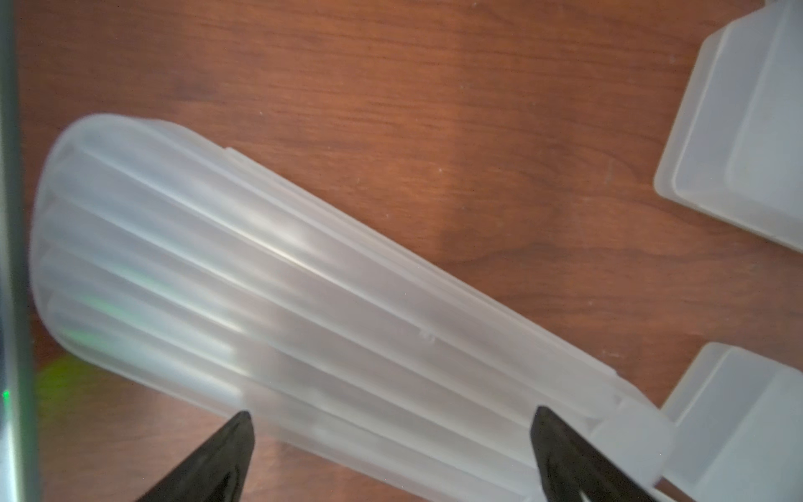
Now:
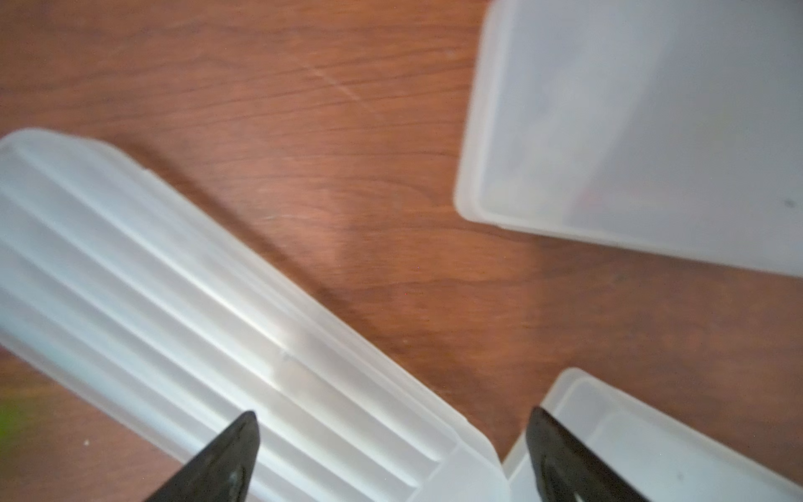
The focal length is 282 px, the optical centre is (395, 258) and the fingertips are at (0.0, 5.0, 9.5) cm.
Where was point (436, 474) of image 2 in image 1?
[599, 430]
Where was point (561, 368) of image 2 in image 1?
[704, 341]
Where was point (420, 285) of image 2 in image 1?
[613, 252]
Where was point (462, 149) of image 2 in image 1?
[667, 139]
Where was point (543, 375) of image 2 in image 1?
[689, 347]
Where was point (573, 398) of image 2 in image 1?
[723, 369]
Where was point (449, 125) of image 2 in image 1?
[662, 117]
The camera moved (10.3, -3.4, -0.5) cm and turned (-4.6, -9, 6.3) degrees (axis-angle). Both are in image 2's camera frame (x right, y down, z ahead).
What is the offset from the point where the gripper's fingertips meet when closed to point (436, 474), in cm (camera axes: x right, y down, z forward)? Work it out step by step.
Match in image 1: (599, 430)
Lens distortion: small
Corrected for the turn = (599, 430) rotated by (4.6, 9, -6.3) degrees = (683, 395)
Shift in x = 683 − 436 = 247 px
Pixels from centre = 683 − 395 = 288 px
Depth = (focal length × move right − pixels from centre × move ahead) / shift = (282 × 10.3 − 288 × (-0.5)) / 247 = (2904.6 − (-144)) / 247 = 3048.6 / 247 = 12.3 cm
Right of the camera ≈ 1.8 cm
Down from the camera ≈ 8.8 cm
Offset = (right, down, depth) − fingertips = (1.8, 8.8, 12.3) − (0.0, 5.0, 9.5) = (1.8, 3.8, 2.8) cm
Between the fingers? no
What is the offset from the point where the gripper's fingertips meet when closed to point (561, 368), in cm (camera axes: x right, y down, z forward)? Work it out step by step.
Match in image 1: (704, 341)
Lens distortion: small
Corrected for the turn = (704, 341) rotated by (4.6, 9, -6.3) degrees = (824, 289)
Shift in x = 824 − 561 = 263 px
Pixels from centre = 824 − 395 = 429 px
Depth = (focal length × move right − pixels from centre × move ahead) / shift = (282 × 10.3 − 429 × (-0.5)) / 263 = (2904.6 − (-214.5)) / 263 = 3119.1 / 263 = 11.9 cm
Right of the camera ≈ 7.1 cm
Down from the camera ≈ 4.3 cm
Offset = (right, down, depth) − fingertips = (7.1, 4.3, 11.9) − (0.0, 5.0, 9.5) = (7.1, -0.7, 2.4) cm
Between the fingers? no
